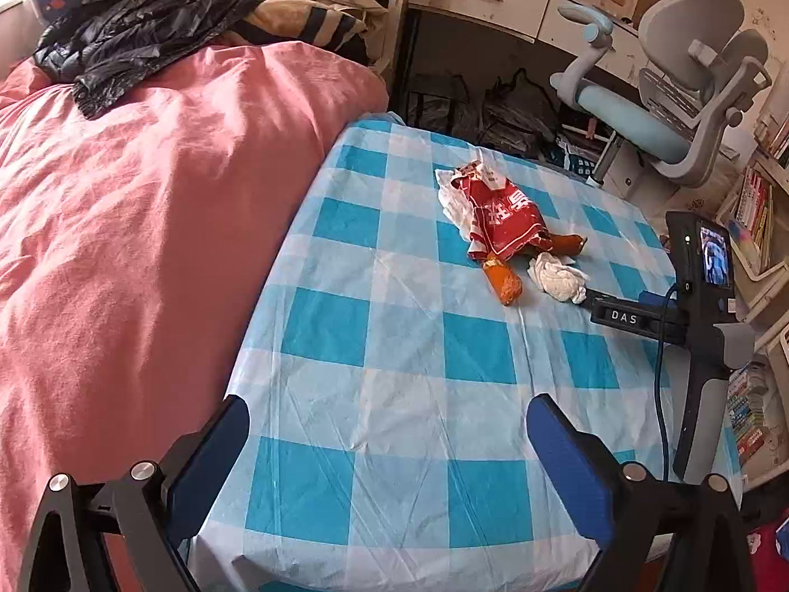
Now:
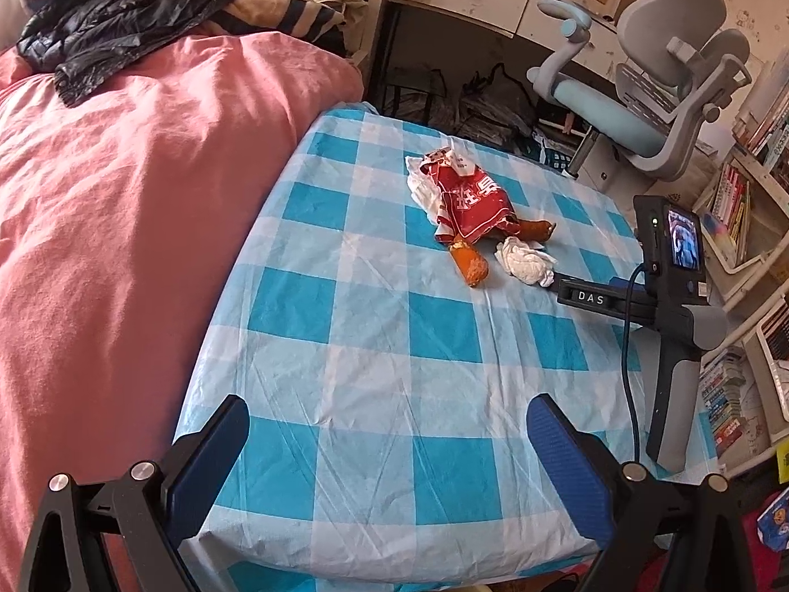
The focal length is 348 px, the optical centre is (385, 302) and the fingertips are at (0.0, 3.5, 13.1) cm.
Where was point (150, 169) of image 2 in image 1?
[175, 186]
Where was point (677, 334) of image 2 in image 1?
[708, 353]
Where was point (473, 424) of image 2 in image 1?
[507, 445]
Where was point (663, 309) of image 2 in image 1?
[695, 329]
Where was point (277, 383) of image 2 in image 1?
[312, 408]
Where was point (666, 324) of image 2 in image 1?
[697, 343]
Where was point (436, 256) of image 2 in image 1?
[469, 273]
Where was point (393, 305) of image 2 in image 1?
[428, 326]
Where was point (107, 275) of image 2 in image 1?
[134, 296]
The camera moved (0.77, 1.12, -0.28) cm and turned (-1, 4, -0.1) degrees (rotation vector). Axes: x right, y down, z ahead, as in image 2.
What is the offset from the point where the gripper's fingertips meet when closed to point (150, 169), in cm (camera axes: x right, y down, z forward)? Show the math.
Match in image 1: (175, 186)
Lens distortion: too large to triangulate
Estimated depth ≈ 22.1 cm
Right of the camera ≈ -19.2 cm
Down from the camera ≈ -10.8 cm
Offset = (right, down, depth) - fingertips = (-19.2, -10.8, 22.1) - (0.0, 3.5, 13.1) = (-19.2, -14.3, 9.0) cm
Between the fingers? no
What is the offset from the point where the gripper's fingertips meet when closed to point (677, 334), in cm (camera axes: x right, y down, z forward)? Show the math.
Match in image 1: (708, 353)
Lens distortion: too large to triangulate
Estimated depth ≈ 17.7 cm
Right of the camera ≈ 20.3 cm
Down from the camera ≈ 2.2 cm
Offset = (right, down, depth) - fingertips = (20.3, 2.2, 17.7) - (0.0, 3.5, 13.1) = (20.3, -1.3, 4.6) cm
Between the fingers? no
